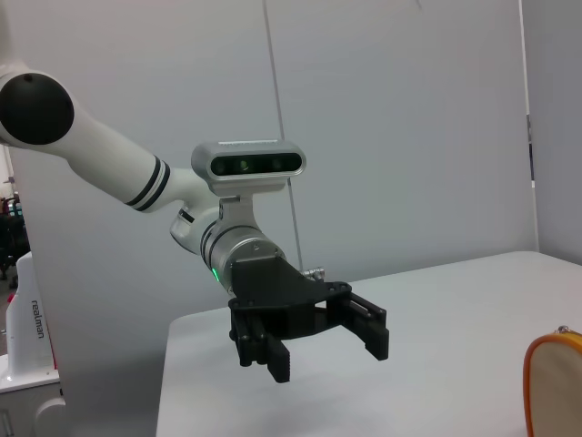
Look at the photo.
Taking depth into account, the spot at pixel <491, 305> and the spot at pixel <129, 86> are 59.6 cm apart.
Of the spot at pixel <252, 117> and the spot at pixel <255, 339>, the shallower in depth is the spot at pixel <255, 339>.
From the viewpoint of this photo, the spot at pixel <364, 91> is 87.3 cm away.
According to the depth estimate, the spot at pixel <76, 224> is 83.3 cm from the camera.
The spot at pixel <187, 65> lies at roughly 82.2 cm from the camera.
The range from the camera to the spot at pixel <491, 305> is 73.7 cm.
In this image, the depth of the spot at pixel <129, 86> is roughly 81.4 cm.
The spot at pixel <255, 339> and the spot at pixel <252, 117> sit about 52.5 cm from each other.
